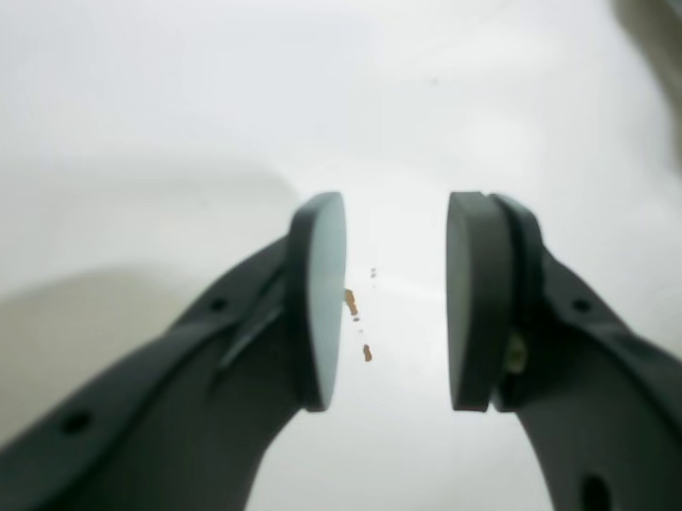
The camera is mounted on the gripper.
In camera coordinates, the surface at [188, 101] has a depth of 14cm.
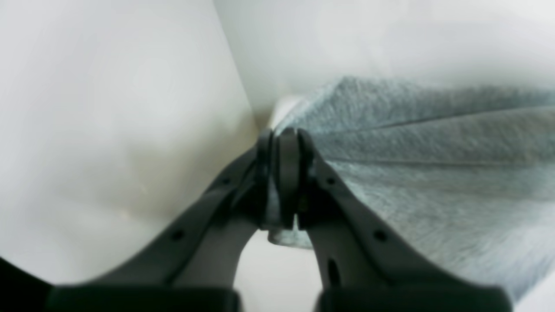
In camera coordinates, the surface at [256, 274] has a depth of 43cm.
